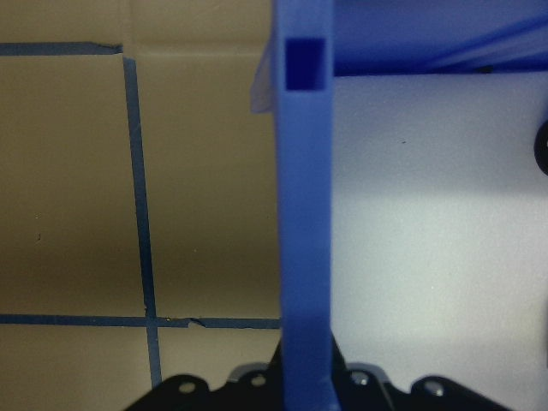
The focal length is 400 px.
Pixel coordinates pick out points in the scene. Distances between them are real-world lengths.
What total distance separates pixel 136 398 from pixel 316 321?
0.352 metres

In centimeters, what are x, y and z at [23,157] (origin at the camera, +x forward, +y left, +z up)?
(33.8, 21.8, 4.1)

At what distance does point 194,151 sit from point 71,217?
0.126m

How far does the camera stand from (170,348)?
14.59 inches

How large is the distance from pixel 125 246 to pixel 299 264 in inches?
11.39

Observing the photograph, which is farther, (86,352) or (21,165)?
(86,352)

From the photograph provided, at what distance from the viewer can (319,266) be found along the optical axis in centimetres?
10.0

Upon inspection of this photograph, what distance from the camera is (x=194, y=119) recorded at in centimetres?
32.6

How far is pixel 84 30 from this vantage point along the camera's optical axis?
1.034 ft

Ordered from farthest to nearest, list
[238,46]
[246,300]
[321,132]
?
[246,300], [238,46], [321,132]

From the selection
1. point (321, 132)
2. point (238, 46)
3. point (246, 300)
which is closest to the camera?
point (321, 132)

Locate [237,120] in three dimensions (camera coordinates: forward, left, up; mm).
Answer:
(325, 33, 69)

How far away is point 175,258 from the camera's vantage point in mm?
352

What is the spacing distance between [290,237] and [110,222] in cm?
29.2

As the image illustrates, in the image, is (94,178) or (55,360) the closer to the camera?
(94,178)

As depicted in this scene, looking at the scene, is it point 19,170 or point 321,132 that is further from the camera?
point 19,170

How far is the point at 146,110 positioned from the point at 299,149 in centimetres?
26.9

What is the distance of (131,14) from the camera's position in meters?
0.311

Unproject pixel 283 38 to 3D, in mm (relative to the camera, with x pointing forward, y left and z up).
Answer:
(85, -1, 36)

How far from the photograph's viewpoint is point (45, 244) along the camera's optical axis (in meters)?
0.354

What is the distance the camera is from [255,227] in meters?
0.343

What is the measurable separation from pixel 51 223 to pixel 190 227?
0.124 meters

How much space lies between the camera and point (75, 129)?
332mm
